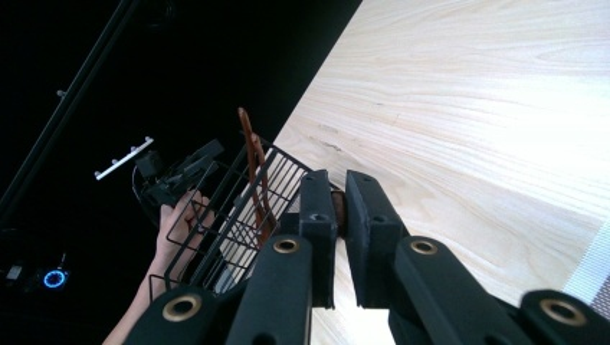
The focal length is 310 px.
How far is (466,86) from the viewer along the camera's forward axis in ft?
1.104

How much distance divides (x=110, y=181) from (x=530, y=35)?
3.819 feet

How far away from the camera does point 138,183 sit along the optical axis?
1.498 feet

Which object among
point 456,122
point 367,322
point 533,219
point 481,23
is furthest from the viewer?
point 481,23

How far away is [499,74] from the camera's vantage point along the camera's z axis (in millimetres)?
313

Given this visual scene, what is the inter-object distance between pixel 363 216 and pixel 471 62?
34.1 cm

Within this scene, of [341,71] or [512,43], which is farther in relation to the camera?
[341,71]

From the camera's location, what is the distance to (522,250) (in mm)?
231

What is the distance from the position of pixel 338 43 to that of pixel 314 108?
15.0cm

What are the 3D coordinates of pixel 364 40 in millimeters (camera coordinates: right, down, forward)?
(104, -227, 539)

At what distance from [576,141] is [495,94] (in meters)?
0.089

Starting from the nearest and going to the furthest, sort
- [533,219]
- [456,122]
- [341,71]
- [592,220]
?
[592,220] → [533,219] → [456,122] → [341,71]

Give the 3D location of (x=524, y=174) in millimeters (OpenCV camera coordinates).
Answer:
(180, 2, 254)

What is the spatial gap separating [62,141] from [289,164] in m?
0.813

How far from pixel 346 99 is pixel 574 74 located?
291mm

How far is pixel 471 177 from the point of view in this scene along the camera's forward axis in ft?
0.942

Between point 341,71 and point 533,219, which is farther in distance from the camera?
point 341,71

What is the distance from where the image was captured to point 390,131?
392 millimetres

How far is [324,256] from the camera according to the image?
0.258 ft

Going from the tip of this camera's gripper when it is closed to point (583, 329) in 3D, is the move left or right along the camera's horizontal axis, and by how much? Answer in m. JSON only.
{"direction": "right", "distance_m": 0.035}

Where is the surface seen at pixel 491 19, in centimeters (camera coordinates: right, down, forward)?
(21.2, -17.4, 35.3)

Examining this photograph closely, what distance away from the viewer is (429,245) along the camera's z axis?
0.231 ft

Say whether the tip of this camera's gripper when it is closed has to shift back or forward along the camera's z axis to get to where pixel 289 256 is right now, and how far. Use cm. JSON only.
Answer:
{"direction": "back", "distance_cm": 4.5}

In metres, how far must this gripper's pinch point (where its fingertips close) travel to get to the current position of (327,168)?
0.343

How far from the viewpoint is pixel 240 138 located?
3.859ft

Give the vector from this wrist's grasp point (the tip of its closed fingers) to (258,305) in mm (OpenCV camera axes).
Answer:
(-17, 16, -59)

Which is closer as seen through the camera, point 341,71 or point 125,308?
point 341,71
